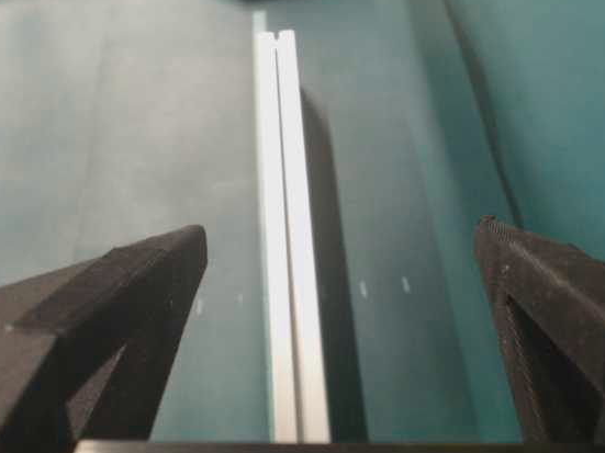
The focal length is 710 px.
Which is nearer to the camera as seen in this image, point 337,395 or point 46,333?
point 46,333

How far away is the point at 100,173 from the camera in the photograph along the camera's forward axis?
1.880 ft

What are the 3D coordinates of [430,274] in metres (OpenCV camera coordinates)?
(0.089, 0.034, 0.495)

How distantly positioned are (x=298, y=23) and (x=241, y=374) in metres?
0.360

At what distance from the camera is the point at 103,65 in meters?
0.654

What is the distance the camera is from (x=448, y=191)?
1.768 ft

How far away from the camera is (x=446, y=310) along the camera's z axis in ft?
1.565

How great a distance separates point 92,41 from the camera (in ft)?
2.220

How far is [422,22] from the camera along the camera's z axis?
2.170 ft

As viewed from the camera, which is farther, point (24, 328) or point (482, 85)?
point (482, 85)

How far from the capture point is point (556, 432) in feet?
0.391

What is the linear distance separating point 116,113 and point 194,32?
12.0 cm

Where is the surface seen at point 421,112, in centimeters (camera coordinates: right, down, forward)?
(9.9, -9.5, 59.1)

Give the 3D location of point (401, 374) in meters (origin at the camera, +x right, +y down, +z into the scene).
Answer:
(0.063, 0.094, 0.452)

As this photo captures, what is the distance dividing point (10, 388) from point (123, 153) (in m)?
0.526

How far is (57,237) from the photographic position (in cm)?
53.7

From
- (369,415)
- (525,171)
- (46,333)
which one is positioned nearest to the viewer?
(46,333)

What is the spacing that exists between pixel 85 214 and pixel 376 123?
0.242 m

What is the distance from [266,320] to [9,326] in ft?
1.287

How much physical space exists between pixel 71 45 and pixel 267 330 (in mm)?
370

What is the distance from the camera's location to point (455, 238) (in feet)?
1.681

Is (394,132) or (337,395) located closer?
(337,395)

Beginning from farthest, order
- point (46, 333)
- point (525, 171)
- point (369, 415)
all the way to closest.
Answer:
point (525, 171) > point (369, 415) > point (46, 333)
